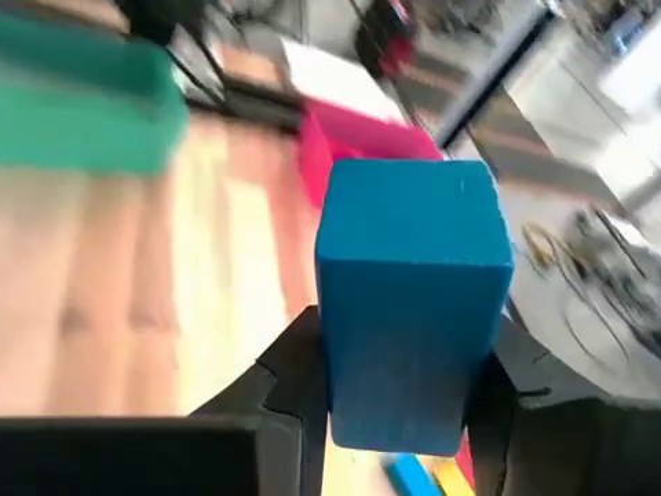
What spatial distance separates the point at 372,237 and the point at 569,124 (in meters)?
4.845

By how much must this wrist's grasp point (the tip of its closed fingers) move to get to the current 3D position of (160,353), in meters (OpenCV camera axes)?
(-0.136, 0.059, 0.220)

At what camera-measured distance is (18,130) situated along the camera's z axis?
34.3cm

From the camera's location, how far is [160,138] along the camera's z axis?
40.0cm

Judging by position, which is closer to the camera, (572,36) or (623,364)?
(623,364)

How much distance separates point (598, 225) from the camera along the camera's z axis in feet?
9.324

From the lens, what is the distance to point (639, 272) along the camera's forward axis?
2658mm

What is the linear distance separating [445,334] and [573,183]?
12.322ft

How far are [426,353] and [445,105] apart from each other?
10.591 feet

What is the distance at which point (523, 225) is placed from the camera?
2.578 metres

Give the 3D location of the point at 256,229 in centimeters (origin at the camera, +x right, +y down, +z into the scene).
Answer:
(-7.4, -1.9, 45.2)

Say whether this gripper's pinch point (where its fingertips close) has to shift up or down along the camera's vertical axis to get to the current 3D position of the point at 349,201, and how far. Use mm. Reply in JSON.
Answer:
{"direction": "up", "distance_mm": 27}

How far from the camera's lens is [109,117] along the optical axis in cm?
36.5

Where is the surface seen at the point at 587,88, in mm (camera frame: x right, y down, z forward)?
(2908, -1802, 5048)

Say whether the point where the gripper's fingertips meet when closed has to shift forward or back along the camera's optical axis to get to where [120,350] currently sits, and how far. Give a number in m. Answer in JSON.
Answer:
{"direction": "forward", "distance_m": 0.207}

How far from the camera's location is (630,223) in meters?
3.000

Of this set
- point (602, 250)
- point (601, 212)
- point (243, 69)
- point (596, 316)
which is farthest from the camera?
point (601, 212)

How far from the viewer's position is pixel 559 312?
2.190m

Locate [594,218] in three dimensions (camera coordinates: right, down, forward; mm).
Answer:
(1700, -191, 2875)

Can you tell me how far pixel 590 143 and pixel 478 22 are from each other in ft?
5.061

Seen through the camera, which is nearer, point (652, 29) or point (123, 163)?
point (123, 163)

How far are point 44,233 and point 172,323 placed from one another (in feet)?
0.399

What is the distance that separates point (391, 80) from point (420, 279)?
303.7 centimetres

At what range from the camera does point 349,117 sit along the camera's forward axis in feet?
1.879

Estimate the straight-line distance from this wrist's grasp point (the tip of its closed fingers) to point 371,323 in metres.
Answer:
0.033

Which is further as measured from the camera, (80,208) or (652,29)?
(652,29)

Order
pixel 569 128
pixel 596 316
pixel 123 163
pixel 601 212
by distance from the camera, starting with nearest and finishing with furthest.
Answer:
pixel 123 163, pixel 596 316, pixel 601 212, pixel 569 128
